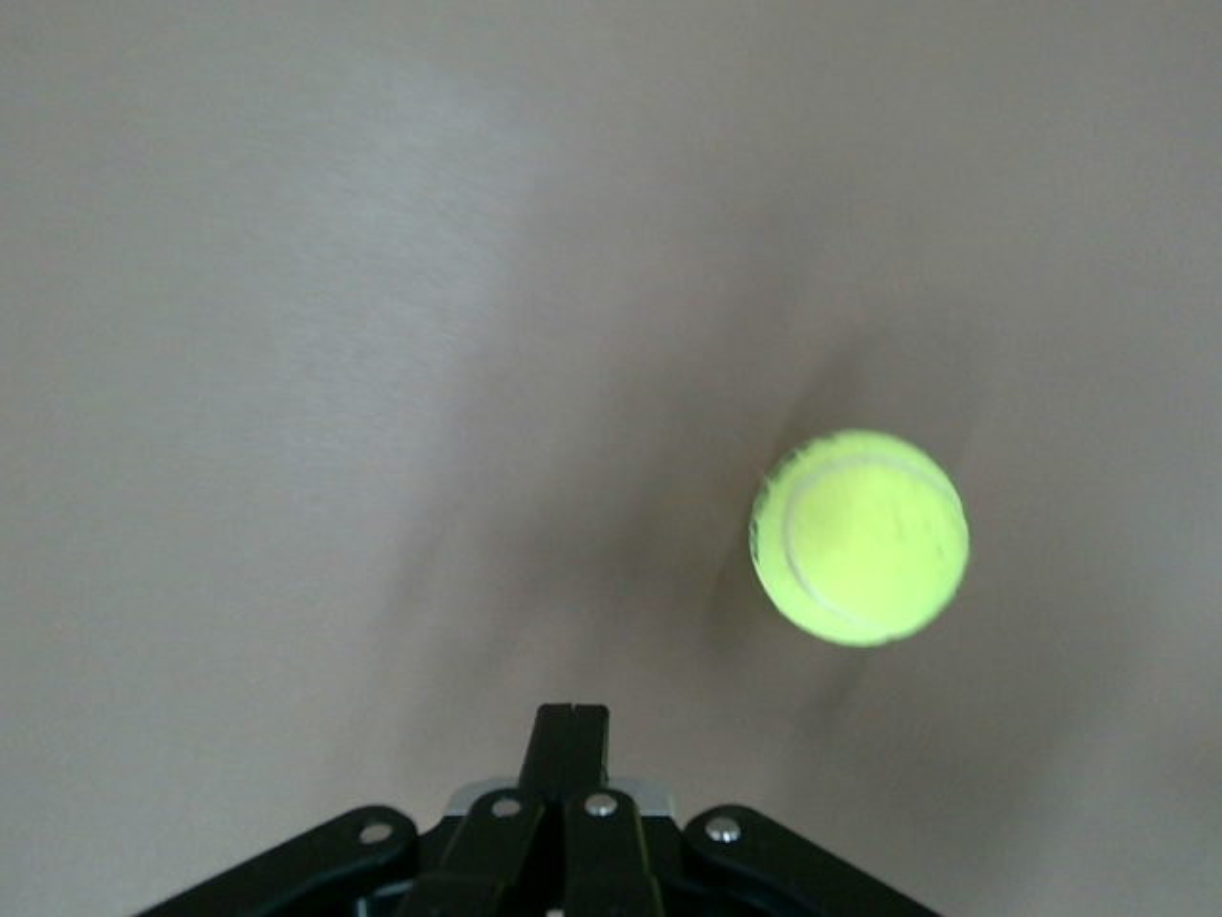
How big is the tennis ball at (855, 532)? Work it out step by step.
Real size: about 6.1 cm
Edges: (800, 450), (920, 629)
Size in the image = sqrt((920 - 800)^2 + (629 - 450)^2) = 216 px
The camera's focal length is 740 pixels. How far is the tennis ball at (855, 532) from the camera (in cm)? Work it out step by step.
Distance from the camera = focal length * real size / size in the image = 740 * 6.1 / 216 = 20.9 cm
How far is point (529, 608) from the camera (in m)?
0.245
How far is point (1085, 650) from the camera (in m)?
0.277
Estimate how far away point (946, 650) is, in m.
0.269
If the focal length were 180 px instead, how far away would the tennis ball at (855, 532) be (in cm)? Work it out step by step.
Distance from the camera = focal length * real size / size in the image = 180 * 6.1 / 216 = 5.1 cm
